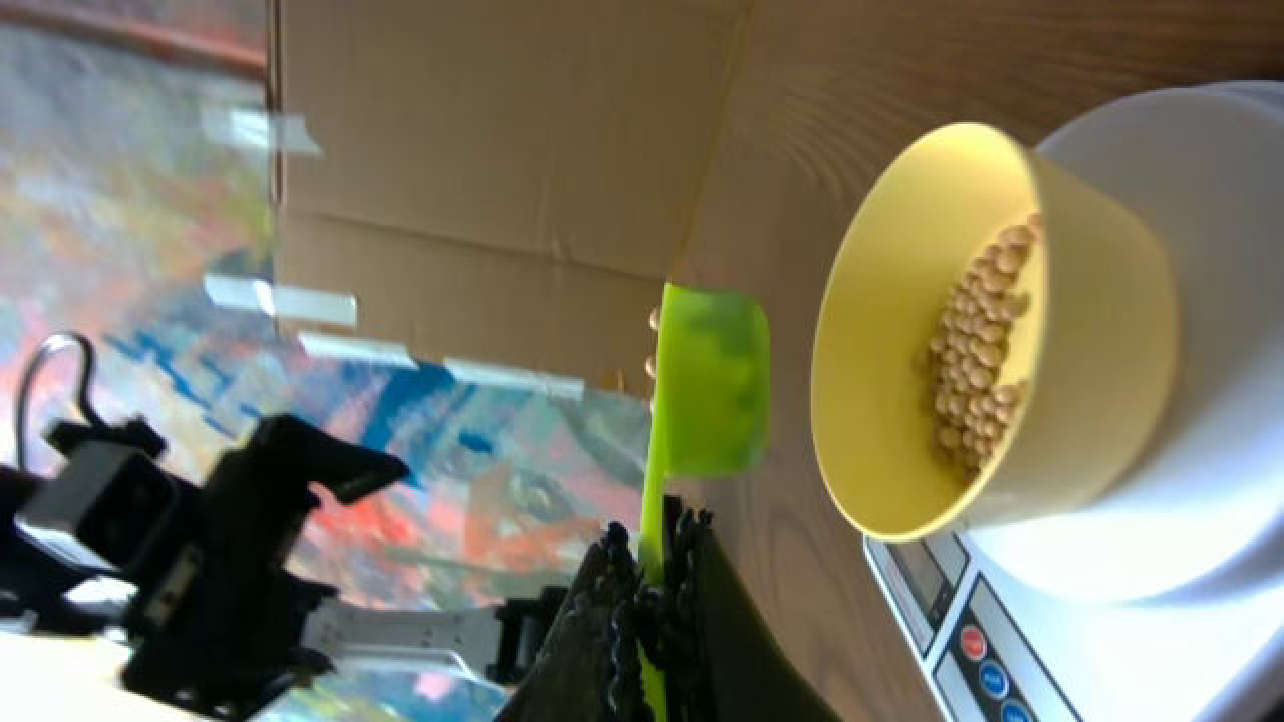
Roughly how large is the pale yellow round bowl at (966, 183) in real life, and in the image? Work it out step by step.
True size ≈ 10.4 cm
Opposite edges: (874, 536), (1086, 186)
Size in pixels = sqrt((1086 - 874)^2 + (536 - 186)^2) = 409 px
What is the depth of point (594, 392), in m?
1.10
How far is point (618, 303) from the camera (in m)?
1.03
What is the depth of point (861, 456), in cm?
22.4
